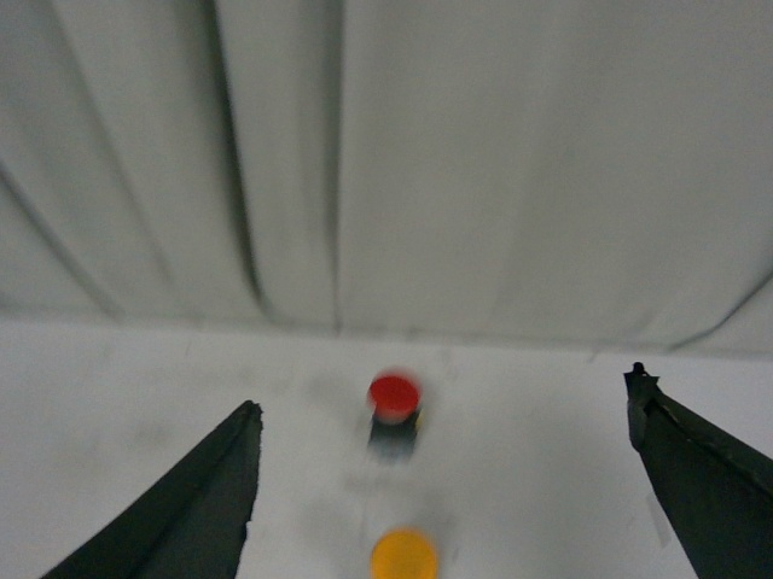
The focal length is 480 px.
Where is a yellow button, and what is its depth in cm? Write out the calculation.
Pixel: (404, 554)
Edges: (372, 553), (435, 553)
Apparent span = 435 - 372 = 63 px
True span ≈ 4.1 cm
Depth = focal length * true span / apparent span = 480 * 4.1 / 63 = 31.2 cm
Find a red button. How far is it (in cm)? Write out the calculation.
Pixel: (395, 392)
Edges: (368, 397), (419, 397)
Apparent span = 419 - 368 = 51 px
True span ≈ 3.5 cm
Depth = focal length * true span / apparent span = 480 * 3.5 / 51 = 32.9 cm
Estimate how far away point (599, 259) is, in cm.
39.2
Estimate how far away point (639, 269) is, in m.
0.398
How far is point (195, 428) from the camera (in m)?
0.378
